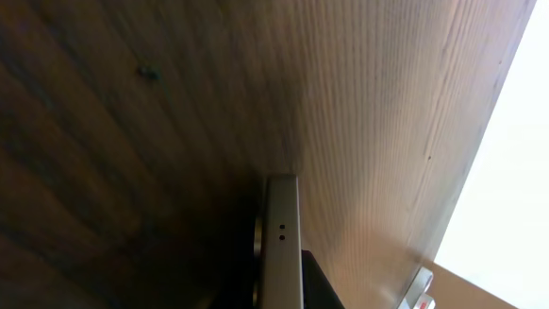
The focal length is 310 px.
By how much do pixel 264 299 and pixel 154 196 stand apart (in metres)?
0.030

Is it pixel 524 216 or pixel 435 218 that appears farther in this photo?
pixel 524 216

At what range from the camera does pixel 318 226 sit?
13.1 cm

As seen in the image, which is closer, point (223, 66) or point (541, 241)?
point (223, 66)

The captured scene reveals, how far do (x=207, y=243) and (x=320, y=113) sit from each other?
0.051 metres

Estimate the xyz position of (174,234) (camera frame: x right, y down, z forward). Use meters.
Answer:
(-0.023, 0.018, 0.070)

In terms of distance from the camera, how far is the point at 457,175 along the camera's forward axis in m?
0.489

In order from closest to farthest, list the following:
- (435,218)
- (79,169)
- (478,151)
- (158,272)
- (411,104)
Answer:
1. (79,169)
2. (158,272)
3. (411,104)
4. (435,218)
5. (478,151)

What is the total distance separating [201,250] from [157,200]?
23 millimetres

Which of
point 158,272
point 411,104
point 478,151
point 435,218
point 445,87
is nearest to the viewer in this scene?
point 158,272

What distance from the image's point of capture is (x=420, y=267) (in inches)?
25.67

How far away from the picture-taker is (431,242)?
24.28 inches

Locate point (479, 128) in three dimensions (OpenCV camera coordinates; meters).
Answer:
(0.325, -0.042, 0.472)

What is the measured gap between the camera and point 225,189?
7.8cm

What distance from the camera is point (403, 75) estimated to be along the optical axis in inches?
5.37

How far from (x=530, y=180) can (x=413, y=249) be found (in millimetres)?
372

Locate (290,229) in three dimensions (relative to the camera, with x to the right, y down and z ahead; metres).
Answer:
(0.004, 0.018, 0.075)

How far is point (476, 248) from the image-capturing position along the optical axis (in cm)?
87.5

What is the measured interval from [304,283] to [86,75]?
5.9 cm

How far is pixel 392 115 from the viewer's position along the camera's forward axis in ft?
0.483

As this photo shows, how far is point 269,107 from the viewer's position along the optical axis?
0.077 m

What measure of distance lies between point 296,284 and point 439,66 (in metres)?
0.161

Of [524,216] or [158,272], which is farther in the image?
[524,216]
